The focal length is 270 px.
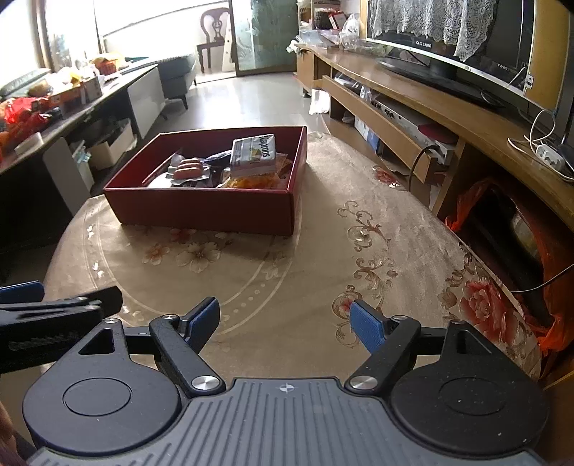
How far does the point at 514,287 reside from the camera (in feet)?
1.059

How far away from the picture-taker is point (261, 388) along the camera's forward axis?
0.055 metres

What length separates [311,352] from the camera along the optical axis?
0.228m

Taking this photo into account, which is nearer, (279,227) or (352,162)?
(279,227)

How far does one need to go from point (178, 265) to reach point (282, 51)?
2713 mm

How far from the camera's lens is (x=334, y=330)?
0.793 ft

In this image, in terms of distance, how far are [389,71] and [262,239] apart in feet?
2.174

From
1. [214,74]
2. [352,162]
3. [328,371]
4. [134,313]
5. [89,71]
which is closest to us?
[328,371]

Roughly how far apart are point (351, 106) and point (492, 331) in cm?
65.1

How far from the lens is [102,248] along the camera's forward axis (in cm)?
32.4

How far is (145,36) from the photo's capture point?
7.589 ft

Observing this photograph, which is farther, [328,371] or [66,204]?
[66,204]

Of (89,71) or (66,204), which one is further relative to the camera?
(89,71)

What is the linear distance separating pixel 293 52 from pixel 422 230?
105.03 inches

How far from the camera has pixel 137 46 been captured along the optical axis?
236.7cm

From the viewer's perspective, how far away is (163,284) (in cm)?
28.2

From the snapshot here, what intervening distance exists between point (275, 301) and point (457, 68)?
819 mm

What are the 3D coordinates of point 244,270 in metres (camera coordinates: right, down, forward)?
(-0.047, 0.030, 0.293)

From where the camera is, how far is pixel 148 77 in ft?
3.431

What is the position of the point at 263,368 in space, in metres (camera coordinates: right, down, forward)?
(-0.021, 0.112, 0.220)

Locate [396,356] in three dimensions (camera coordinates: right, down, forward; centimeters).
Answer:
(3.1, 3.2, 6.7)

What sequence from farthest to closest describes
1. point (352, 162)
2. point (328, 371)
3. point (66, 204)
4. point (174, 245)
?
point (66, 204), point (352, 162), point (174, 245), point (328, 371)
